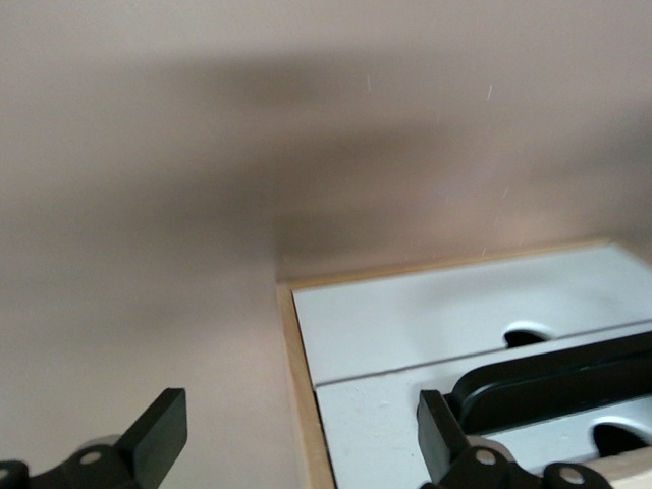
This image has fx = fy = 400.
Point [185, 201] vs point [510, 398]: is the first one nearer the camera?
Answer: no
Q: distance between point [185, 201] and point [388, 131]? In cm, please. No need to be exact. Say it as you would aloud.
Answer: sixteen centimetres
Say the depth of point [388, 131]. In cm, please. No need to be exact. Say it as you would aloud.
Answer: twenty-nine centimetres
Has point [467, 24] got more than 40 centimetres of space between it and the camera?
Answer: no
Estimate the distance from the camera to point [600, 185]. In cm, please. No need to be exact. Say it as you would aloud.
Answer: thirty-seven centimetres
